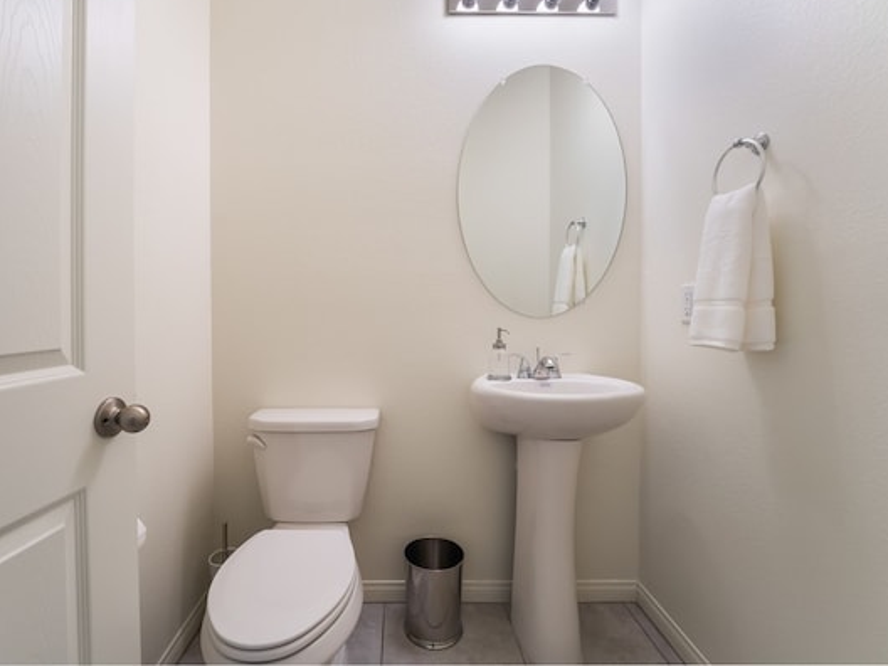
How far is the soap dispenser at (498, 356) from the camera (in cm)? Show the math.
Edge pixels: (499, 327), (498, 380)
Actual size ≈ 18.6 cm
Size in the image = sqrt((499 - 498)^2 + (380 - 327)^2) = 53 px
Focal length ≈ 430 px
Depth = focal length * actual size / size in the image = 430 * 18.6 / 53 = 150.9 cm
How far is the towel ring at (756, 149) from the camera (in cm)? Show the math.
Edge pixels: (757, 134), (757, 187)
Actual size ≈ 12.2 cm
Size in the image = 187 - 134 = 53 px
Depth = focal length * actual size / size in the image = 430 * 12.2 / 53 = 99.0 cm
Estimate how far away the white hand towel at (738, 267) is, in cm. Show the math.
Edge pixels: (737, 189), (736, 351)
Actual size ≈ 35.8 cm
Size in the image = sqrt((737 - 736)^2 + (351 - 189)^2) = 162 px
Depth = focal length * actual size / size in the image = 430 * 35.8 / 162 = 95.0 cm
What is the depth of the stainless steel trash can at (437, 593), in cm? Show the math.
Edge pixels: (433, 536), (433, 650)
Actual size ≈ 34.7 cm
Size in the image = 650 - 536 = 114 px
Depth = focal length * actual size / size in the image = 430 * 34.7 / 114 = 130.9 cm
